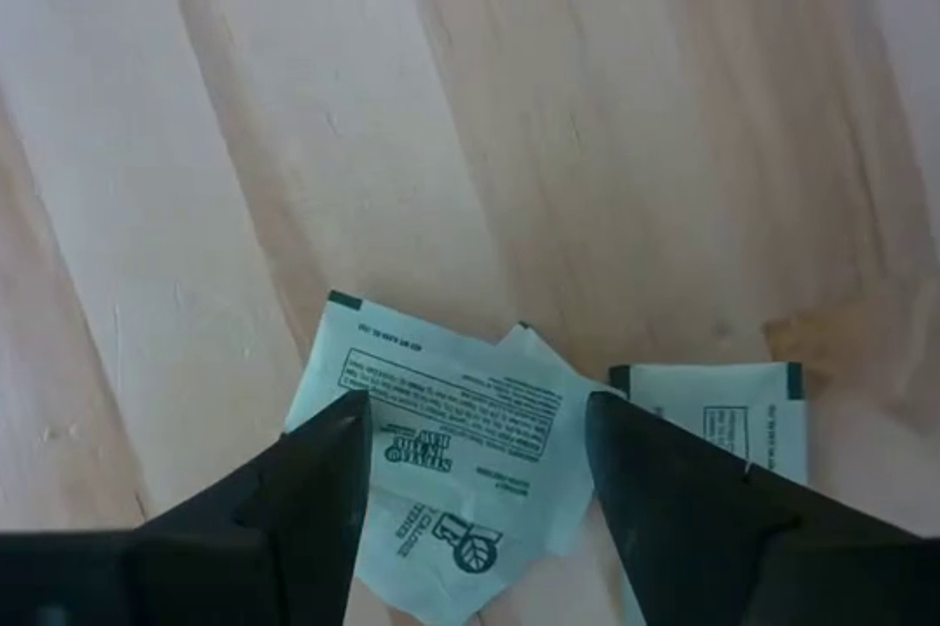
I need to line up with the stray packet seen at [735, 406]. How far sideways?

Best guess: 1.9 in right.

